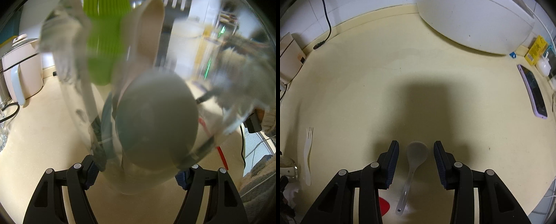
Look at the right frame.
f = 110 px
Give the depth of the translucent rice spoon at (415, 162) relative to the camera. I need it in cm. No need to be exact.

That's 12 centimeters.

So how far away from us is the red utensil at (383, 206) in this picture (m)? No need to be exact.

0.09 meters.

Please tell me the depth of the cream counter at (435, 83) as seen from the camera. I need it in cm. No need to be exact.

Somewhere near 16 centimeters.

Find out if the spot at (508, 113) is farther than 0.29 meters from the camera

No

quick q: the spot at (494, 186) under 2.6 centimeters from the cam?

No

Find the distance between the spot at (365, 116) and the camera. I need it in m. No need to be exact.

The depth is 0.14 meters.

